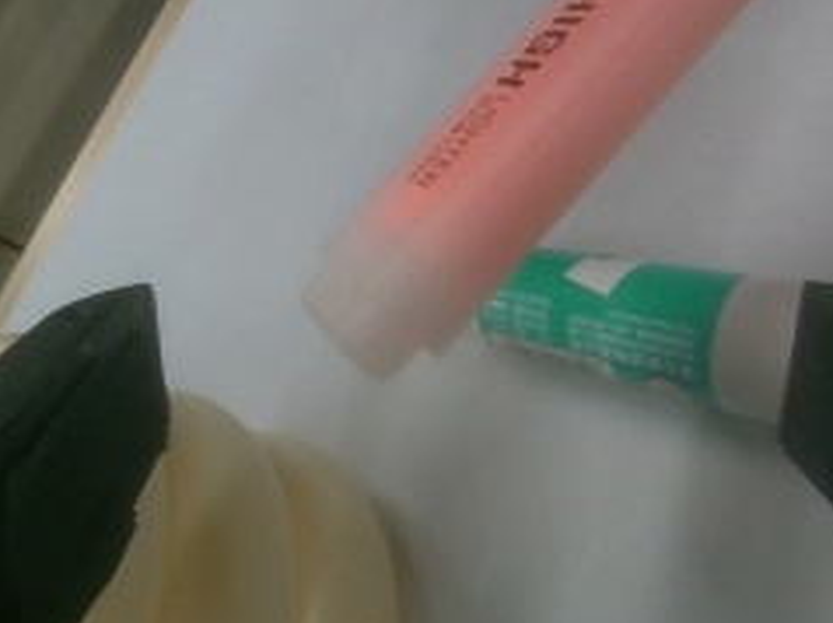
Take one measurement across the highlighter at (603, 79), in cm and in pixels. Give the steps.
Actual size ≈ 2.0 cm
Edges: (540, 18), (643, 118)
Apparent size = √((643 − 540)² + (118 − 18)²) = 144 px
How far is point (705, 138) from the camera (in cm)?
18.4
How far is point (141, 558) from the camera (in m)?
0.122
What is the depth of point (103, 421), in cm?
7.8
